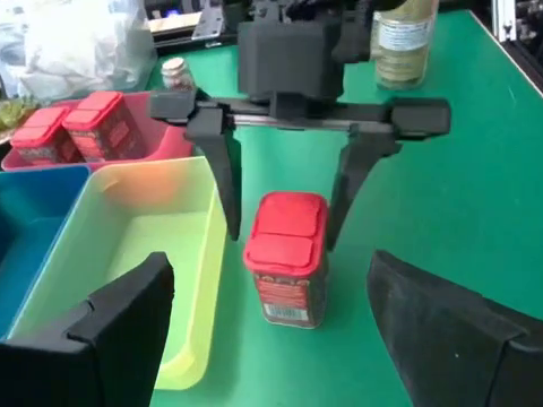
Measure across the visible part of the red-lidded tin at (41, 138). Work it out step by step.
Actual span ≈ 5.8 cm
Endpoints: (14, 146), (67, 132)
Span in pixels = √((67 - 14)² + (146 - 132)²) = 55 px
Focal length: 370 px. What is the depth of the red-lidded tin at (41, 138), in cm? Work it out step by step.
Distance = focal length × actual span / span in pixels = 370 × 5.8 / 55 = 39.0 cm
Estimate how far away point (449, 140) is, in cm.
41.4
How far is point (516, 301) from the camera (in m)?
0.28
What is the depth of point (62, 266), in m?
0.31
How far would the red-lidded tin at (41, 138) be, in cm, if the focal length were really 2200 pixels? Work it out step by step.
Distance = focal length × actual span / span in pixels = 2200 × 5.8 / 55 = 232.0 cm
